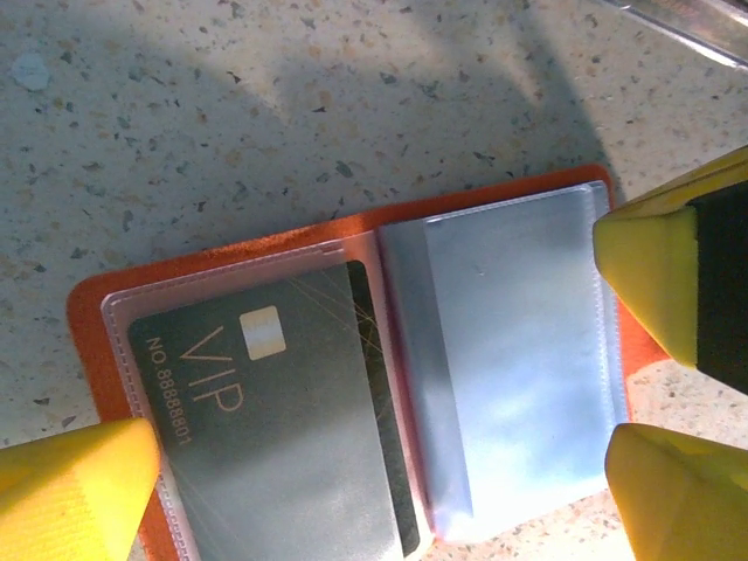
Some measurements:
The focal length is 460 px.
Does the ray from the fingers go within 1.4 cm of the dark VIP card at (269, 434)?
No.
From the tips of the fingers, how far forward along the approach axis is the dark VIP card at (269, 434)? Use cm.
1.0 cm.
